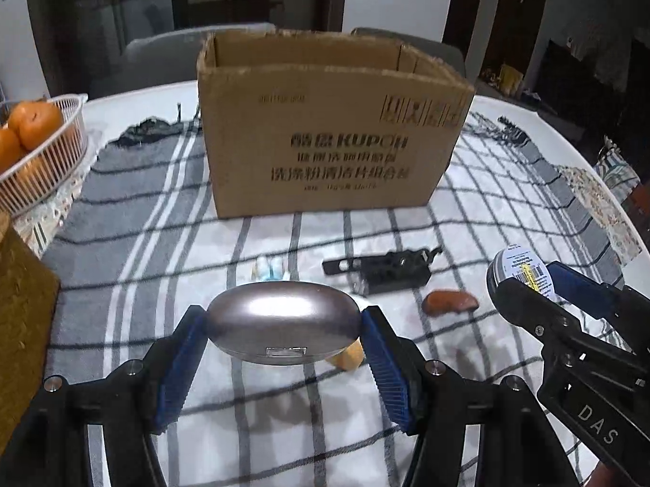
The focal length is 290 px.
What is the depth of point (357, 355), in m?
0.171
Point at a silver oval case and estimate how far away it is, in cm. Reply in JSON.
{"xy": [280, 324], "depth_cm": 9.9}
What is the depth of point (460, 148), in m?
0.401
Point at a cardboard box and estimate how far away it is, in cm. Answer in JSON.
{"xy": [314, 122], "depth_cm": 20.6}
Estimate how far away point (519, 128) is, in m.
0.471
